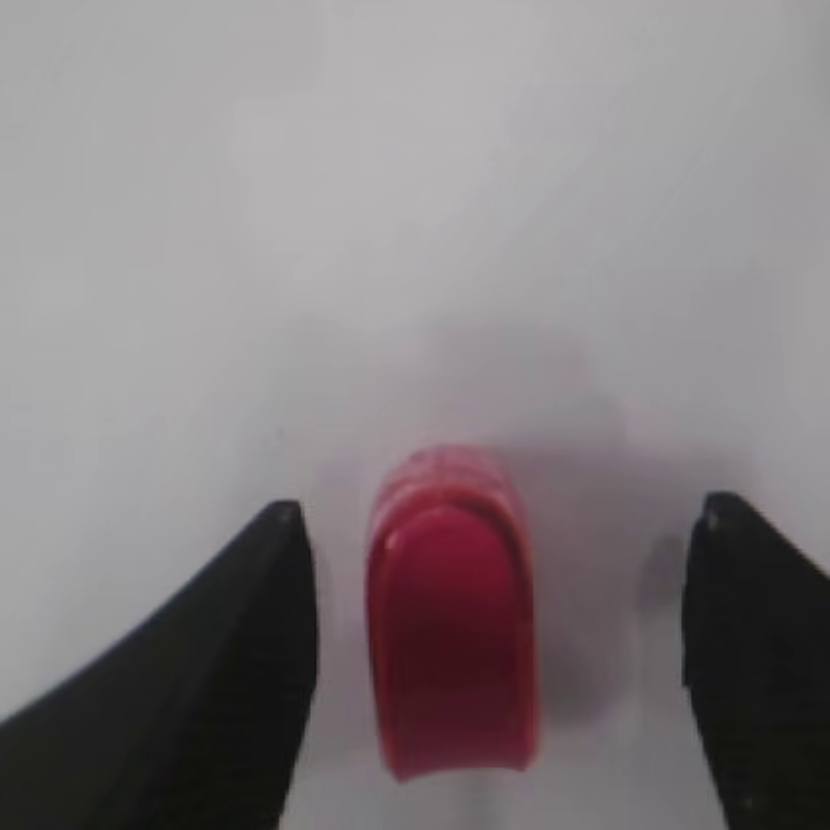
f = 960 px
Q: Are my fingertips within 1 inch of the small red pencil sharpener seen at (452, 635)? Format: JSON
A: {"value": true}
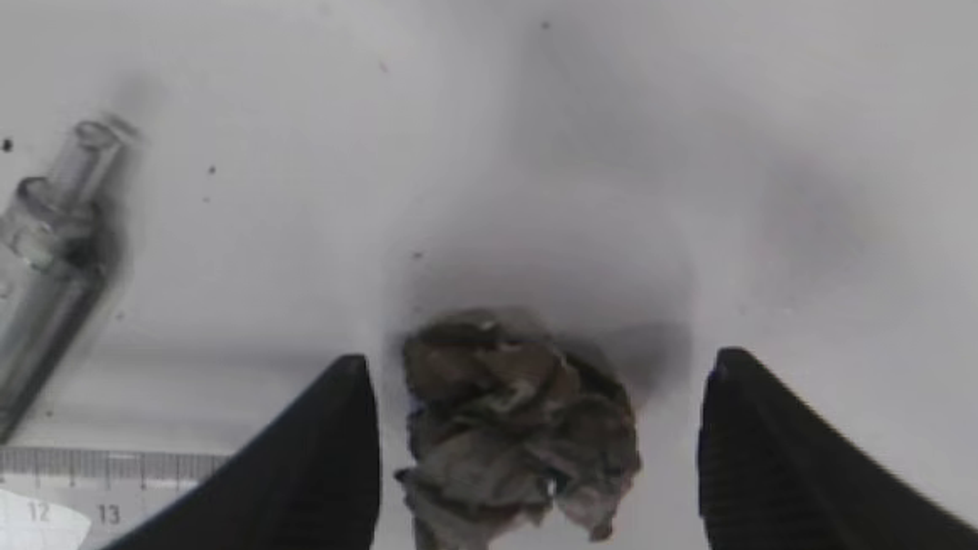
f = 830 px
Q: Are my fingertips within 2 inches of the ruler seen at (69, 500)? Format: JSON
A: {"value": false}
